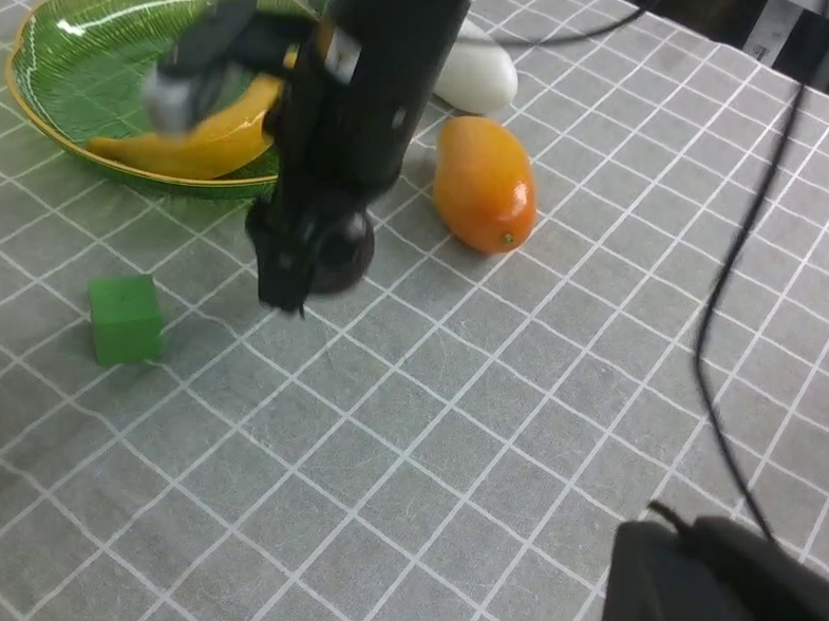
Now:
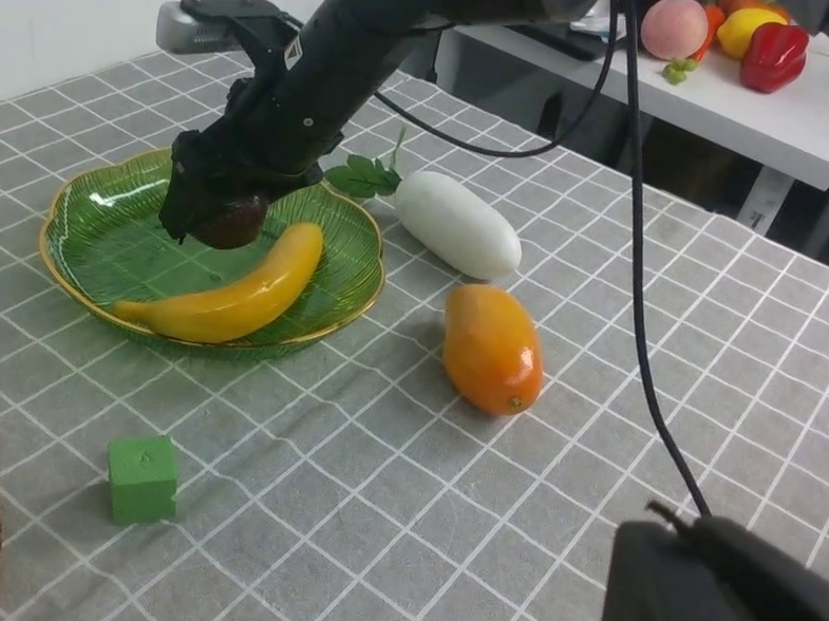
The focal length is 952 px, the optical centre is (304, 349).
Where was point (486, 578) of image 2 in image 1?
[475, 413]
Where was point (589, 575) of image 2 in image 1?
[578, 409]
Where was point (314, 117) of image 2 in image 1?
moved
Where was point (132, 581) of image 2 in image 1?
[119, 419]
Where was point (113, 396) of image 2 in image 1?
[92, 237]
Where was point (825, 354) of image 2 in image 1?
[826, 188]
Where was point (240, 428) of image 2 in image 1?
[224, 268]
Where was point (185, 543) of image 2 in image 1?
[171, 382]
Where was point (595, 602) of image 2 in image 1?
[583, 436]
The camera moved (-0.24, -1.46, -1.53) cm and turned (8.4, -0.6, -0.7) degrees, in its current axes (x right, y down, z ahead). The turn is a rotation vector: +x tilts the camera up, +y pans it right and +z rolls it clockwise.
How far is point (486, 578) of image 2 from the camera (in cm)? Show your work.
In image 1: (475, 413)
Lens distortion: small
Without the rotation = (475, 413) rotated by (-8.4, 0.6, 0.7) degrees = (487, 558)
Parallax in y = 558 − 578 = -20 px
Pixels from centre = 558 − 349 = 209 px
Depth = (focal length × move down − pixels from centre × move ahead) ÷ parallax = (952 × (-1.46) − 209 × (-1.53)) ÷ (-20) = (-1389.92 − (-319.77)) ÷ (-20) = -1070.15 ÷ (-20) = 53.5 cm
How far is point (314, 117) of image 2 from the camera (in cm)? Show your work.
In image 1: it moved, so can't triangulate
Estimated depth ≈ 55.2 cm
